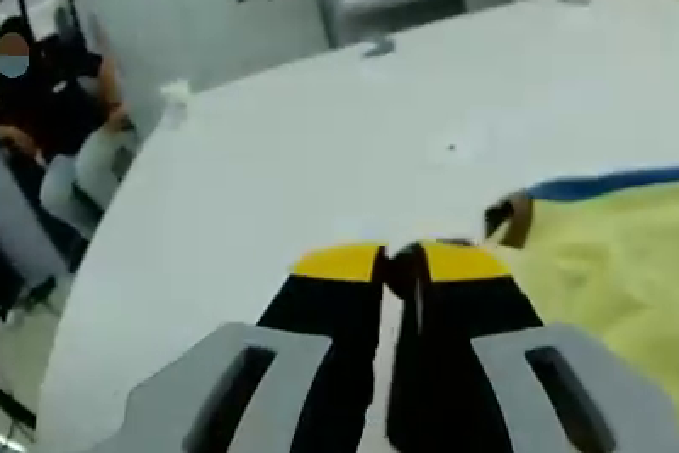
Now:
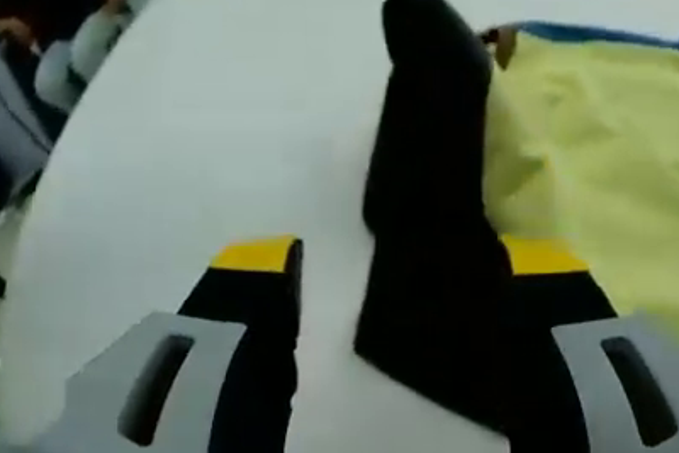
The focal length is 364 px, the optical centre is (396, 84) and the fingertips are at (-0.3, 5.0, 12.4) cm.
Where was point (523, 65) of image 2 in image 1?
[541, 238]
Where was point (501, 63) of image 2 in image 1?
[517, 243]
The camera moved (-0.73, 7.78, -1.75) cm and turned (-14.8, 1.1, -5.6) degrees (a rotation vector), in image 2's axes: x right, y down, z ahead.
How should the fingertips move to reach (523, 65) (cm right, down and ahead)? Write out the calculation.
Match in image 1: (541, 238)
Lens distortion: too large to triangulate
Depth: about 28.6 cm
Right of the camera: about 10.5 cm
Down from the camera: about -1.6 cm
Offset = (right, down, depth) - fingertips = (10.5, -1.6, 28.6) - (-0.3, 5.0, 12.4) = (10.8, -6.6, 16.2) cm
Between the fingers? no
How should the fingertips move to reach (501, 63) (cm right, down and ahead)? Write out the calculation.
Match in image 1: (517, 243)
Lens distortion: too large to triangulate
Depth: about 28.9 cm
Right of the camera: about 8.7 cm
Down from the camera: about -1.7 cm
Offset = (right, down, depth) - fingertips = (8.7, -1.7, 28.9) - (-0.3, 5.0, 12.4) = (9.0, -6.7, 16.5) cm
Between the fingers? no
